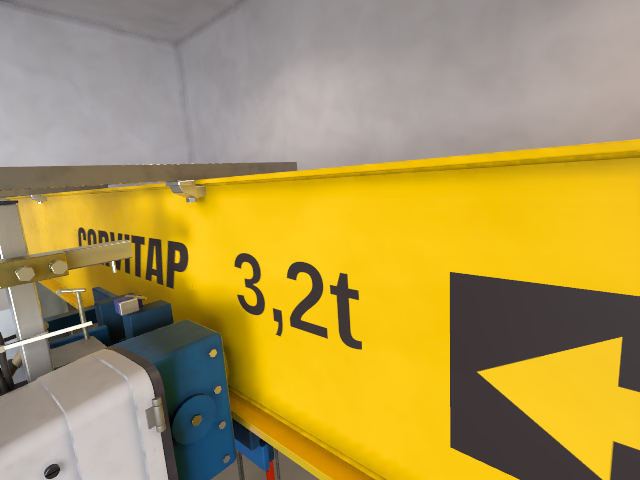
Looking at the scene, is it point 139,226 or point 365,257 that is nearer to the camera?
point 365,257

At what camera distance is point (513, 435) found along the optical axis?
0.337 metres

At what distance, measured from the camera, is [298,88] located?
2.935 meters

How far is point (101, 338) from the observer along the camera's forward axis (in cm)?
65.5

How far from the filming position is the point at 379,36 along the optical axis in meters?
2.374

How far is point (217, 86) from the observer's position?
3.674 meters

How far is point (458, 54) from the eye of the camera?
6.771ft

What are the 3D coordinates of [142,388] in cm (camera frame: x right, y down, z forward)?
(-19.7, 16.5, 39.0)

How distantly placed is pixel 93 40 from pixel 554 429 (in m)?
4.491

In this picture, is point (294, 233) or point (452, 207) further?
point (294, 233)

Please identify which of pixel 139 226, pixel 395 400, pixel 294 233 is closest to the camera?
pixel 395 400

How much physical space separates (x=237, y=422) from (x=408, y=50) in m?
2.351

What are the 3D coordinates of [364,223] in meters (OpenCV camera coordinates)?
(0.052, -0.019, 0.411)

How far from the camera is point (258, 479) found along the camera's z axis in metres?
2.130

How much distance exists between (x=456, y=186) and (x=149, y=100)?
432.3 cm

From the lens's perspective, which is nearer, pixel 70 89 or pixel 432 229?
pixel 432 229

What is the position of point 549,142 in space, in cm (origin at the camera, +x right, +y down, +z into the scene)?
(120.2, -51.1, 184.3)

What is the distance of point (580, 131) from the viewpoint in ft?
5.742

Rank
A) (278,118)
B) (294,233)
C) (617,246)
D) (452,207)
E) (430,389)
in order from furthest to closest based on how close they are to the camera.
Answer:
(278,118) → (294,233) → (430,389) → (452,207) → (617,246)

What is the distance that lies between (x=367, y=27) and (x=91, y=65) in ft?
9.091

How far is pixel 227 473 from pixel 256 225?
225.7 centimetres

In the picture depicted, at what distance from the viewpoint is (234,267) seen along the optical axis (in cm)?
61.2

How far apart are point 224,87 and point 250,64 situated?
46.6cm
